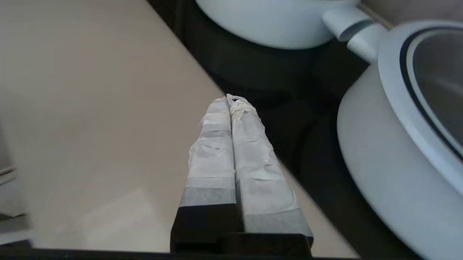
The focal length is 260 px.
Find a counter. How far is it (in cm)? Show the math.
Position in the image: (84, 93)
Edge pixels: (3, 129), (205, 72)
Apparent span = √((205 - 3)² + (129 - 72)²) = 210 px
Real span ≈ 26.5 cm
Depth = focal length · real span / apparent span = 260 · 26.5 / 210 = 32.8 cm
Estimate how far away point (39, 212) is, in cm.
25.0
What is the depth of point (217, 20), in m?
0.45
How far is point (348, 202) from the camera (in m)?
0.31
